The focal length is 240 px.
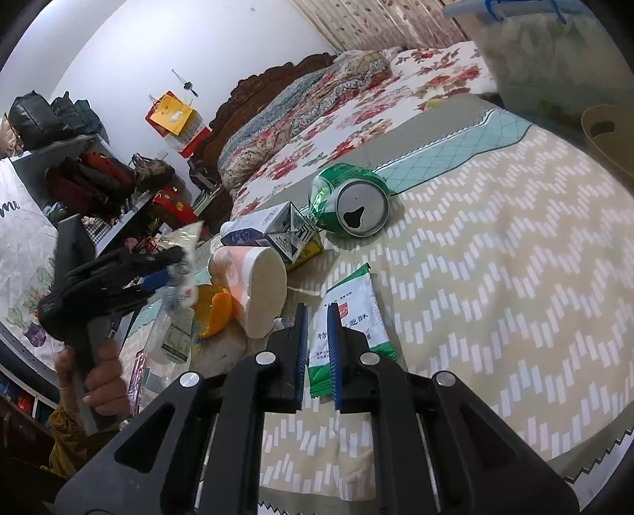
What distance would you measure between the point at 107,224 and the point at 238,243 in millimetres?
1777

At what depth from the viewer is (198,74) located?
162.7 cm

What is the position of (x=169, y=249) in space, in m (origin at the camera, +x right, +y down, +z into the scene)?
(-0.155, -0.005, 0.223)

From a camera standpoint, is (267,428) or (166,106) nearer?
(267,428)

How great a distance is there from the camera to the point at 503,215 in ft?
0.507

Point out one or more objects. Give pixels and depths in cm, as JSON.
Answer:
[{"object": "green-white packet", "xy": [351, 317], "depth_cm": 17.5}]

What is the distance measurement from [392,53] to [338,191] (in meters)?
1.553

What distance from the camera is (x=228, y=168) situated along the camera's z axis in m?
1.403

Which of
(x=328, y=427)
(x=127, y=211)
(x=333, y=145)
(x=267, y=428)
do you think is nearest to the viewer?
(x=328, y=427)

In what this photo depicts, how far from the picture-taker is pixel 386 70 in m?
1.081

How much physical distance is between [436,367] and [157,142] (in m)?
2.633

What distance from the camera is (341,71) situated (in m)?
1.290

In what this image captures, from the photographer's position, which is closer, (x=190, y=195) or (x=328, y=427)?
(x=328, y=427)

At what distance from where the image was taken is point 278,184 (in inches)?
33.34

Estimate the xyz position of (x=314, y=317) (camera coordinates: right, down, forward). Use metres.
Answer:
(-0.002, 0.055, 0.211)

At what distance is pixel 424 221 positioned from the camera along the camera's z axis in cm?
20.8

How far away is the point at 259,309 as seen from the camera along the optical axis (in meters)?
0.215

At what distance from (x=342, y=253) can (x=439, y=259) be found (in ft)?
0.334
